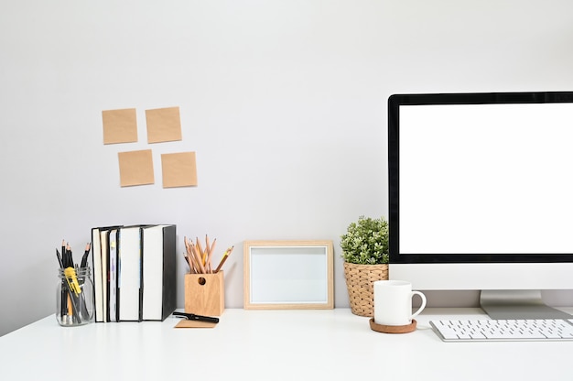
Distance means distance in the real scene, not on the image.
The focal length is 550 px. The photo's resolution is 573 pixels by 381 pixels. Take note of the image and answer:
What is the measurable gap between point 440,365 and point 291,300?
571 mm

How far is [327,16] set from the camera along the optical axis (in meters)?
1.47

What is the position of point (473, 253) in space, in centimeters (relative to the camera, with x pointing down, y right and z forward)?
(14, 42, 125)

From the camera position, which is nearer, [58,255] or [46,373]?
[46,373]

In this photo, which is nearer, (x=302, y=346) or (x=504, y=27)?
(x=302, y=346)

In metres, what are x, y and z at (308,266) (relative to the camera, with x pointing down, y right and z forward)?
(0.20, 0.06, 1.45)

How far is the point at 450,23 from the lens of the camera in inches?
57.2

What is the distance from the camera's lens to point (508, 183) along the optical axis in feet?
4.11

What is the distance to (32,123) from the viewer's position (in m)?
1.50

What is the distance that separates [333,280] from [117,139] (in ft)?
2.26

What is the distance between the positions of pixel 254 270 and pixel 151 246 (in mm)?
292

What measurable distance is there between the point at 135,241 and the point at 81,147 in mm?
368

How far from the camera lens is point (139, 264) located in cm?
129

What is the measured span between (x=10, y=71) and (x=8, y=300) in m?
0.62

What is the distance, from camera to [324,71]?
147cm

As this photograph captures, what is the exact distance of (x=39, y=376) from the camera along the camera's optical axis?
35.4 inches

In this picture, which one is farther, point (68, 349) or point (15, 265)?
point (15, 265)

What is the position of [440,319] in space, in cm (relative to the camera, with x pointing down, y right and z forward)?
(30, 36, 129)

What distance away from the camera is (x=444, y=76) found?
4.78ft

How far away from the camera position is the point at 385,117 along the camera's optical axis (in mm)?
1463

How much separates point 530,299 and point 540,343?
0.96ft
